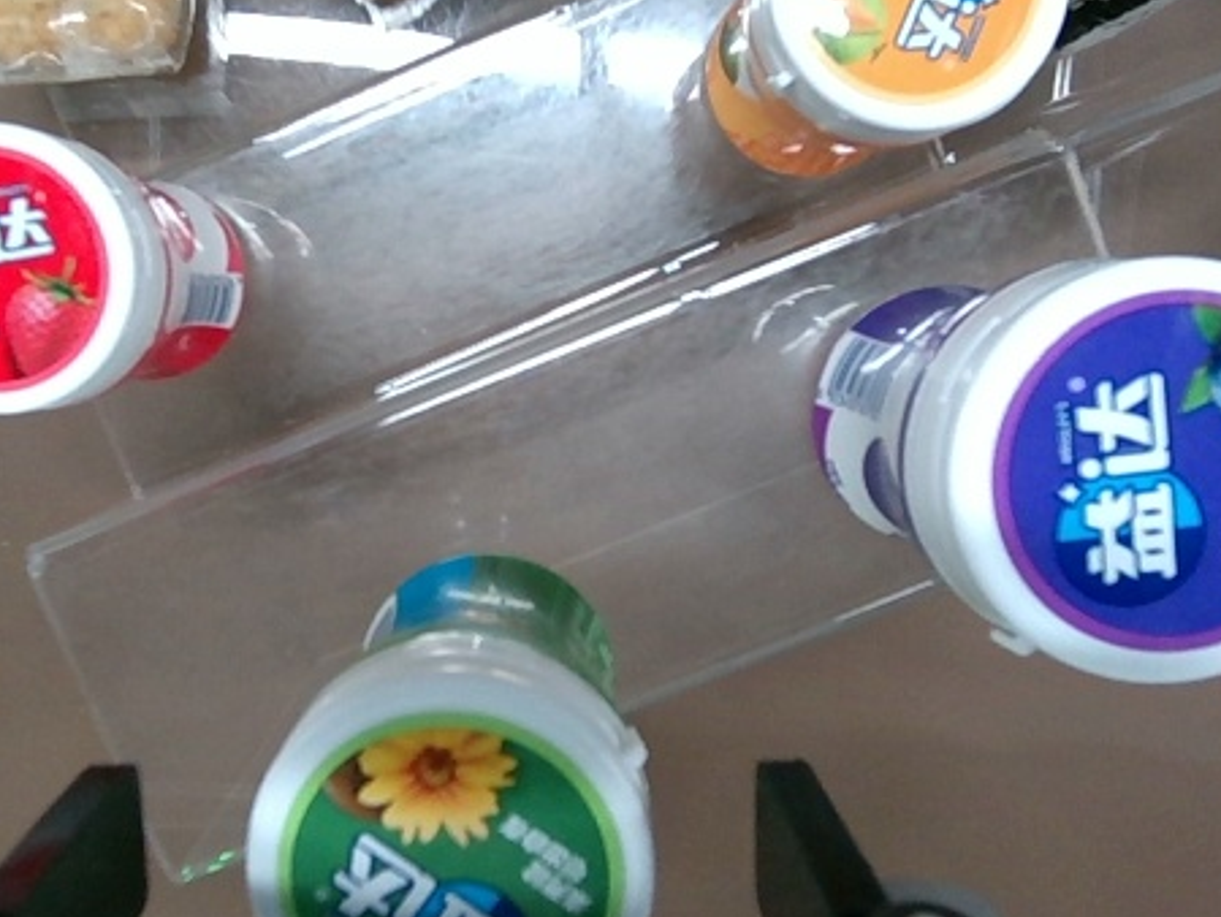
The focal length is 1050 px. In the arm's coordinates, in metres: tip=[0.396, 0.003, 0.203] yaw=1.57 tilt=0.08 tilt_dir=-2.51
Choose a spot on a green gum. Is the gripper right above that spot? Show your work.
Green gum: at (451, 853)
Going straight down, the gripper lands at: (459, 773)
Error right in the image ≈ 0.001 m
Error up in the image ≈ -0.002 m
Image right, in the arm's axes = (cos(yaw), sin(yaw)) = (cos(1.57), sin(1.57)) = (0.001, 1.000)
Image up, in the arm's axes = (-sin(yaw), cos(yaw)) = (-1.000, 0.001)
Move = error right × image right + error up × image up = 0.001 × (0.001, 1.000) + (-0.002) × (-1.000, 0.001) = (0.002, 0.001) m
Goal = tip + move = (0.396, 0.003) + (0.002, 0.001) = (0.398, 0.004) m
Length of the move = √(0.002² + 0.001²) = 0.002 m
Lined up (within 0.02 m)? 0.002 < 0.02, so yes
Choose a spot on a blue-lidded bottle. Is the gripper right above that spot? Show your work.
Blue-lidded bottle: at (1151, 467)
Going straight down, the gripper lands at: (459, 773)
Error right in the image ≈ 0.090 m
Error up in the image ≈ 0.047 m
Image right, in the arm's axes = (cos(yaw), sin(yaw)) = (cos(1.57), sin(1.57)) = (0.001, 1.000)
Image up, in the arm's axes = (-sin(yaw), cos(yaw)) = (-1.000, 0.001)
Move = error right × image right + error up × image up = 0.090 × (0.001, 1.000) + 0.047 × (-1.000, 0.001) = (-0.047, 0.090) m
Goal = tip + move = (0.396, 0.003) + (-0.047, 0.090) = (0.349, 0.093) m
Length of the move = √((-0.047)² + 0.090²) = 0.102 m
Lined up (within 0.02 m)? 0.102 ≥ 0.02, so no
